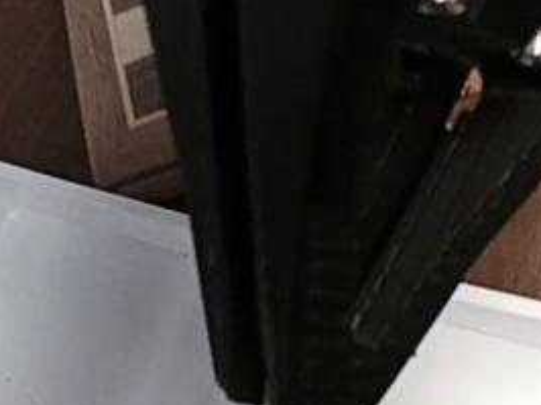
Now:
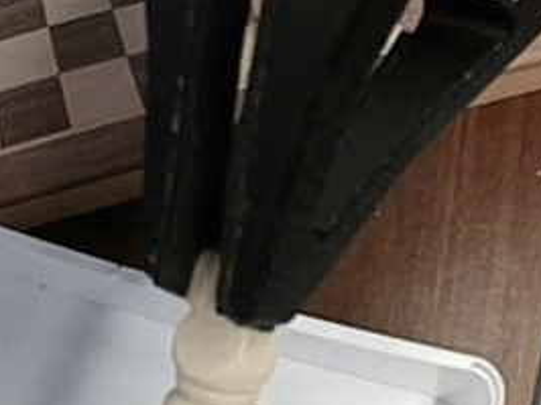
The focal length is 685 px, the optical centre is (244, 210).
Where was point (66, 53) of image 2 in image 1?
hidden
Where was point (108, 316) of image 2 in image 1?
hidden
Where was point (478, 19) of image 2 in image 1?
moved
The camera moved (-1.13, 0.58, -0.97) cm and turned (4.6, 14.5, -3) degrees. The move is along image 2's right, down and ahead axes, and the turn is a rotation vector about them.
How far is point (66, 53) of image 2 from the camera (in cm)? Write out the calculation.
Same point in image 1: hidden, so can't triangulate
Estimated depth: about 28.9 cm
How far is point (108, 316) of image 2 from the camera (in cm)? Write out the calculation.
Same point in image 1: hidden, so can't triangulate
Estimated depth: about 25.5 cm
